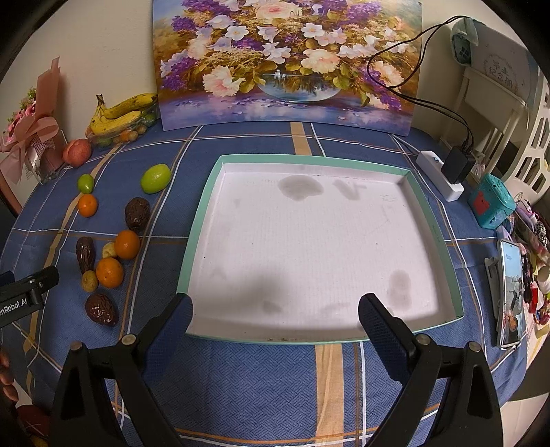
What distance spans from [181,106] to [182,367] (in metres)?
0.473

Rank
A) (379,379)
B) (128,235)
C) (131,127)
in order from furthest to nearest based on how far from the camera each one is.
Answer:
(131,127), (128,235), (379,379)

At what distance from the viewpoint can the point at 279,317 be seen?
187mm

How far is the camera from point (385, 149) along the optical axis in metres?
0.361

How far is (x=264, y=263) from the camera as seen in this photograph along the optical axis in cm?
21.8

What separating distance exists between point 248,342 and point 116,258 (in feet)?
0.652

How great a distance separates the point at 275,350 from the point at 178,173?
288 millimetres

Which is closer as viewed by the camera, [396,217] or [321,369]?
[321,369]

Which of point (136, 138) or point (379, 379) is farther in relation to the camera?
point (136, 138)

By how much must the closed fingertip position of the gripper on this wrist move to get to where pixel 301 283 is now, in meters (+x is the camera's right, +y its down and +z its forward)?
(0.027, 0.011, 0.077)

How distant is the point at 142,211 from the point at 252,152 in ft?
0.638

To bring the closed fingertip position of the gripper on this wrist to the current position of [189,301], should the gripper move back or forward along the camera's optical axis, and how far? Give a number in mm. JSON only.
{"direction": "back", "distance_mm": 30}

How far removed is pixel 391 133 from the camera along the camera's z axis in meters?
0.407

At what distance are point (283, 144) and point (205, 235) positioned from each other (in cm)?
21.0

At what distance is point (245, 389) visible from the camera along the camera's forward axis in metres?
0.148

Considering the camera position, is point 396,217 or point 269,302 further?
point 396,217

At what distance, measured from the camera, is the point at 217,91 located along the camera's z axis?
0.351 m

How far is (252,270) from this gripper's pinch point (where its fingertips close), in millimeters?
87

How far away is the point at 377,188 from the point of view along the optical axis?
285mm

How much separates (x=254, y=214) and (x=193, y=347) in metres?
0.164

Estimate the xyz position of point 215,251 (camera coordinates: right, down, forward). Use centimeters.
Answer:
(-6.5, 1.7, 22.5)

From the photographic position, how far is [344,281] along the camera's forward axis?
20.7cm

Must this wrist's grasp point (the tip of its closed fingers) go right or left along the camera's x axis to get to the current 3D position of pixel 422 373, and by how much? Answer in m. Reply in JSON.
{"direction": "right", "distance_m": 0.047}

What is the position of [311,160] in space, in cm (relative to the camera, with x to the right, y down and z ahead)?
(5.2, -10.6, 28.0)

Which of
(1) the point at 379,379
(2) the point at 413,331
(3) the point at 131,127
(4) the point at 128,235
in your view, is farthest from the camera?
(3) the point at 131,127

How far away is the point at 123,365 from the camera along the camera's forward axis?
48 millimetres

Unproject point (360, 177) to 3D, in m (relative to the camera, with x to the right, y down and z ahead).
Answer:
(0.130, -0.088, 0.291)
